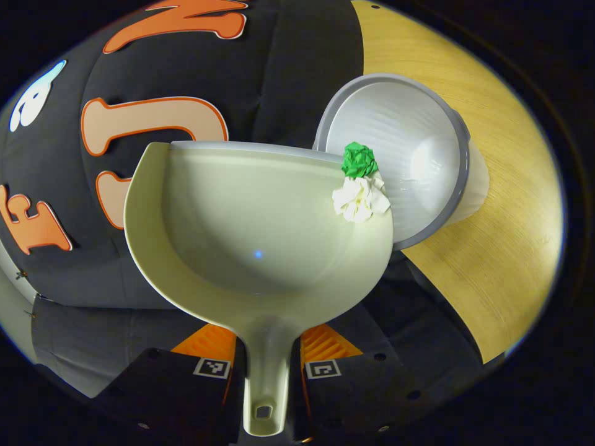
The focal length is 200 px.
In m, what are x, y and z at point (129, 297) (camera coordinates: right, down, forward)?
(-0.509, 0.267, 0.407)

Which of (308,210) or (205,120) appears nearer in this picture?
(308,210)

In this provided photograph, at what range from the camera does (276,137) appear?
417mm

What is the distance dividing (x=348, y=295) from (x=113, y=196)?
509 mm

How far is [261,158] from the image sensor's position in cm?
14.3

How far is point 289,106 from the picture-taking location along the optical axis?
38.5 cm

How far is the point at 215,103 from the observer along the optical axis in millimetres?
316

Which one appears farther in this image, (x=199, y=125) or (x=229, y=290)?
(x=199, y=125)

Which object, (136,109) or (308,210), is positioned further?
(136,109)

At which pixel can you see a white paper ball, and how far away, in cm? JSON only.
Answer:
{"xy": [360, 198], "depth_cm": 15.1}

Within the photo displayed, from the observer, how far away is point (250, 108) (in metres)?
0.352

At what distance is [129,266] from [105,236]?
0.398 ft

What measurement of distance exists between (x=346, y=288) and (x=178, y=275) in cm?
10.7

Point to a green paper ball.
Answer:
(359,160)

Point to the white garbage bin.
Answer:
(414, 155)

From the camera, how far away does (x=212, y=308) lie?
0.095 metres

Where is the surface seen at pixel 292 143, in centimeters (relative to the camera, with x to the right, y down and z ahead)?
(-0.7, -21.7, 44.3)

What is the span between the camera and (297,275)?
0.136 meters

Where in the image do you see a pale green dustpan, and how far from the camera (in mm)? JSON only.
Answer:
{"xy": [253, 229], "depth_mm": 137}

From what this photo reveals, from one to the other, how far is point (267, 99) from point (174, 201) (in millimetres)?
372

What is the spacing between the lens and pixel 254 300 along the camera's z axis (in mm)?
117
